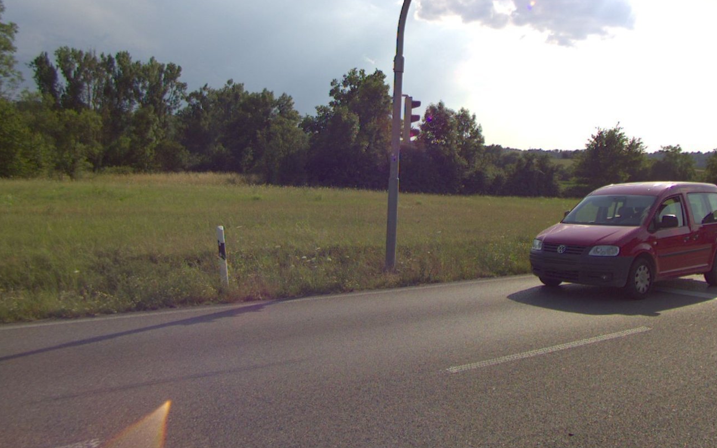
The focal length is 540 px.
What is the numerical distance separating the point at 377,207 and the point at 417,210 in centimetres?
142

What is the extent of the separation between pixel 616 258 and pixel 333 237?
18.2ft

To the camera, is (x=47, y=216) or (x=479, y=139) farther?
(x=479, y=139)

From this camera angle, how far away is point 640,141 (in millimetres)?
70824

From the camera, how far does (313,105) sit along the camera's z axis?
7372 centimetres

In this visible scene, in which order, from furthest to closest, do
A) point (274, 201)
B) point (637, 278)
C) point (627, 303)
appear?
point (274, 201)
point (637, 278)
point (627, 303)

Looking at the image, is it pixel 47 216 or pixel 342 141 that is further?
pixel 342 141

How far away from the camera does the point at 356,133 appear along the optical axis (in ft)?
202

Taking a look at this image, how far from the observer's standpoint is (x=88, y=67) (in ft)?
242

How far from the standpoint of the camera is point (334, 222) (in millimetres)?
14095

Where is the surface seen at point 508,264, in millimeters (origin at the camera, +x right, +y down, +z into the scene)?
(3124, 808, 11409)

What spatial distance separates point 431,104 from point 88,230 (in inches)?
2010

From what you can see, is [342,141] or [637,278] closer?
[637,278]

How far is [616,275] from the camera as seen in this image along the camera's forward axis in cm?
878

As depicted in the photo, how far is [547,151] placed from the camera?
64392mm

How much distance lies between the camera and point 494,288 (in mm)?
9269

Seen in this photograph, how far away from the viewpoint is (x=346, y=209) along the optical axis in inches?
688

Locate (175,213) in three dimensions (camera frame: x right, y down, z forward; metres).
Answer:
(-4.63, -0.26, 13.71)

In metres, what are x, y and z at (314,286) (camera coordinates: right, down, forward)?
(-0.72, 0.97, 8.91)

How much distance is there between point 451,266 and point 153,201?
930 centimetres

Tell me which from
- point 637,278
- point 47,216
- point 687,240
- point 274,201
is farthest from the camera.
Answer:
point 274,201

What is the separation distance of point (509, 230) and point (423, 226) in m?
2.33

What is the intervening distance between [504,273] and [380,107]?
49.3m
